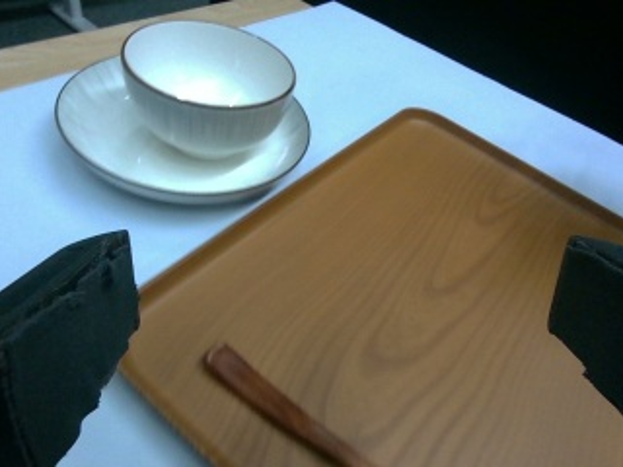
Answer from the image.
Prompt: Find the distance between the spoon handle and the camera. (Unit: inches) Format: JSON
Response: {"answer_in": 8.2}

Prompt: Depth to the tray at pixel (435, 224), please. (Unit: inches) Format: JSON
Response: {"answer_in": 13.1}

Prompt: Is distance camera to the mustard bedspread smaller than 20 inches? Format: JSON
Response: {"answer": null}

